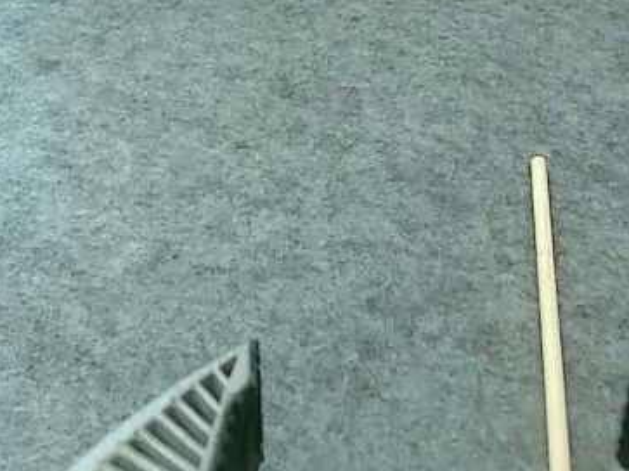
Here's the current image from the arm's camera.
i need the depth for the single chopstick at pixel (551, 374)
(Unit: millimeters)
Approximately 232 mm
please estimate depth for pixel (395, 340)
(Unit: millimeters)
Approximately 239 mm
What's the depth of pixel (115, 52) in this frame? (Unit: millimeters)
Approximately 322 mm
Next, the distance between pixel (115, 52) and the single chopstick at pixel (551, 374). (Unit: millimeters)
Approximately 212 mm
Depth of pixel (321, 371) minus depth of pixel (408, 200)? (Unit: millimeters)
Approximately -51 mm
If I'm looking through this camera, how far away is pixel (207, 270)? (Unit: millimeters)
Approximately 250 mm
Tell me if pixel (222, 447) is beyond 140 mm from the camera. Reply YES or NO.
NO
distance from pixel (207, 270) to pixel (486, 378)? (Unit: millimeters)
Approximately 93 mm
